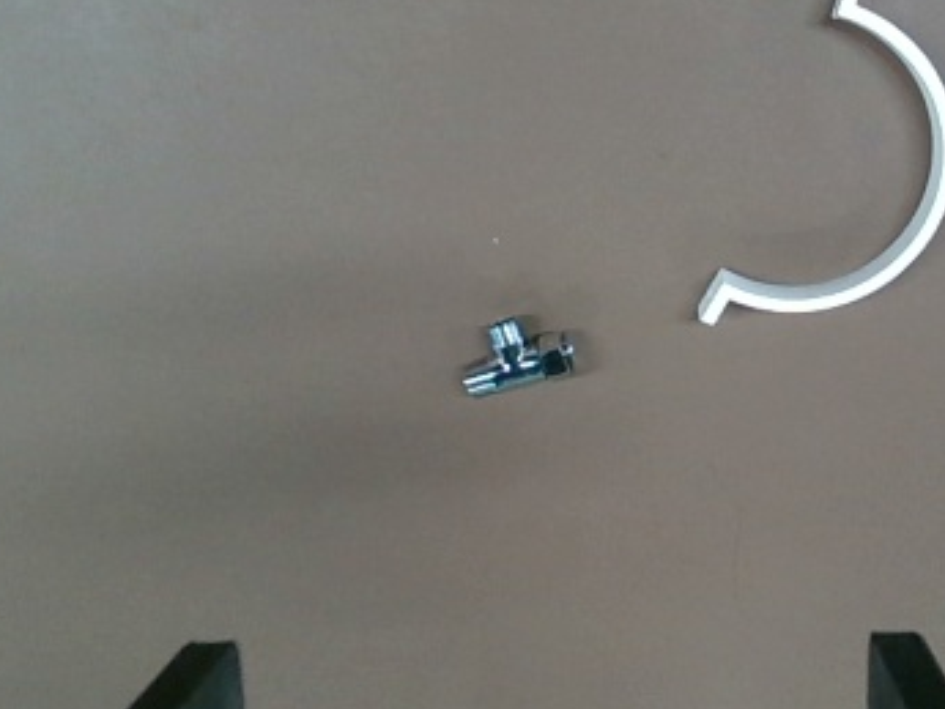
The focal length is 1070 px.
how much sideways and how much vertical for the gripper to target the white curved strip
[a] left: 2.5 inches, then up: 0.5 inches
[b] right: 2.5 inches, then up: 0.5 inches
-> [b]
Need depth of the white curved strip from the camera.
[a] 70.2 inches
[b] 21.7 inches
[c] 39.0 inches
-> [b]
